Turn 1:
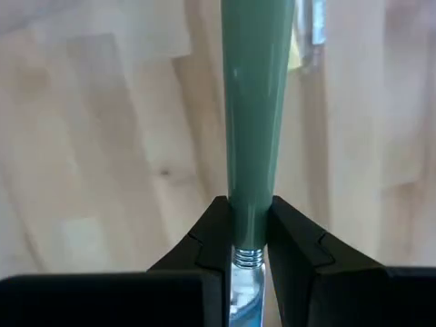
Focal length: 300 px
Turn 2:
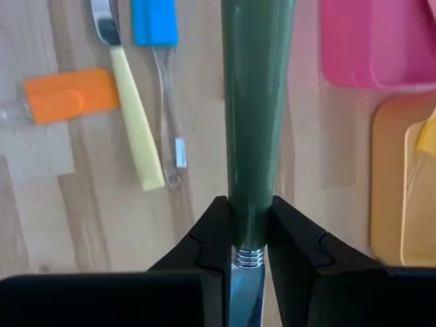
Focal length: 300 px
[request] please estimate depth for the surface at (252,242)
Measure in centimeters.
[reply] 9.6 cm
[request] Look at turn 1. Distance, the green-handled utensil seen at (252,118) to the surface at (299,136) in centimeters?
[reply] 14.1 cm
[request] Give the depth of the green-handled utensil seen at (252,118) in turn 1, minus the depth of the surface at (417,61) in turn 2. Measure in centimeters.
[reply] -22.3 cm
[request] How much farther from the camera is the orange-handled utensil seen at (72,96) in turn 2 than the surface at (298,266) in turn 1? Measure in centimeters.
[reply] 14.3 cm
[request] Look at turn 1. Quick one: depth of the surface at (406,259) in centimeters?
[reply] 26.6 cm
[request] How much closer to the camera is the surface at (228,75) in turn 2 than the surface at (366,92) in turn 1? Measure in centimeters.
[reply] 13.0 cm
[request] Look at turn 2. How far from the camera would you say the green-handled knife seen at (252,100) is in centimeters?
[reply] 7.8 cm
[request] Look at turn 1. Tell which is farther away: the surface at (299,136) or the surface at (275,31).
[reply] The surface at (299,136)
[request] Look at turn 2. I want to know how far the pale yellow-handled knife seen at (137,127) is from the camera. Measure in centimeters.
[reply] 22.8 cm
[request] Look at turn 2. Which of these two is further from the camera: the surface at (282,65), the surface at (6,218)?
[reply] The surface at (6,218)
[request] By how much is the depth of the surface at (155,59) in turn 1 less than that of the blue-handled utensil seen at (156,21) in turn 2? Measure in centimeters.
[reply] 3.9 cm
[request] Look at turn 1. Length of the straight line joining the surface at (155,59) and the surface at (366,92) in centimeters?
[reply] 14.9 cm
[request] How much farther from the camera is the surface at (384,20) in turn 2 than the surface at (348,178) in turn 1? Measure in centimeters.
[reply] 5.6 cm
